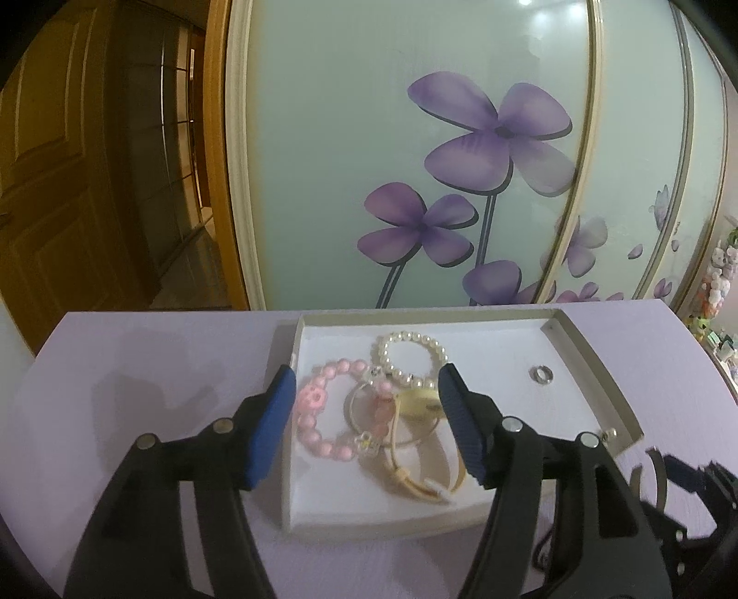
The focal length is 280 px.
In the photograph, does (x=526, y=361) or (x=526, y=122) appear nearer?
(x=526, y=361)

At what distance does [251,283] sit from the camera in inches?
24.58

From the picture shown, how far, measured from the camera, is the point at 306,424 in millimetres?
185

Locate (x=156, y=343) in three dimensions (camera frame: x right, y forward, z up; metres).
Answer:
(-0.224, 0.237, -0.045)

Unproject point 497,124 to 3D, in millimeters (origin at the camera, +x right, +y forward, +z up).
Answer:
(276, 472, 376)

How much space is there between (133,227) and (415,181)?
1634 mm

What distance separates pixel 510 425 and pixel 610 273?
1204 millimetres

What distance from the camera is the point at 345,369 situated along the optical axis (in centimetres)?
23.0

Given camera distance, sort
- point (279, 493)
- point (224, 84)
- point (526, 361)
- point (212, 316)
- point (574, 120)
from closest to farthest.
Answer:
point (279, 493), point (526, 361), point (212, 316), point (224, 84), point (574, 120)

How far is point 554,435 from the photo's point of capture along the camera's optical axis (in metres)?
0.18

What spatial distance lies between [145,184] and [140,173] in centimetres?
10.0

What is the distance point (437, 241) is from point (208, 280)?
1640mm

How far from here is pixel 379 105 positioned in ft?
1.45

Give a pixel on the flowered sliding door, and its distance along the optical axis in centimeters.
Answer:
(369, 152), 50.0 centimeters

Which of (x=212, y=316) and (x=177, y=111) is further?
(x=177, y=111)

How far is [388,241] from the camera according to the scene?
2.051ft

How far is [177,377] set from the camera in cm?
20.9

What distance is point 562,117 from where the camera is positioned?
17.70 inches
